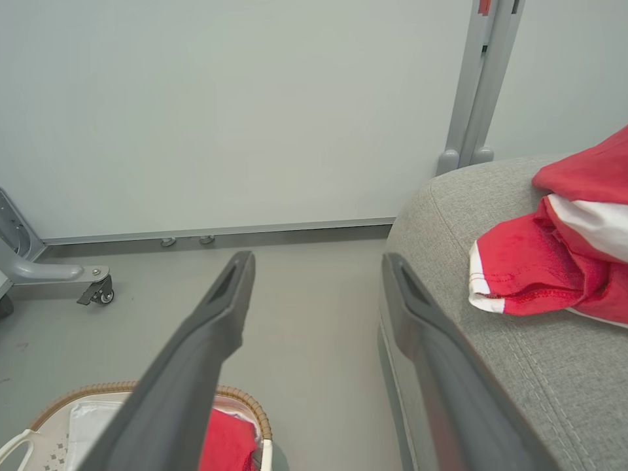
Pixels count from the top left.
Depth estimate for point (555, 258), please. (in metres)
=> 0.226 m
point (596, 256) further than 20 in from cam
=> No
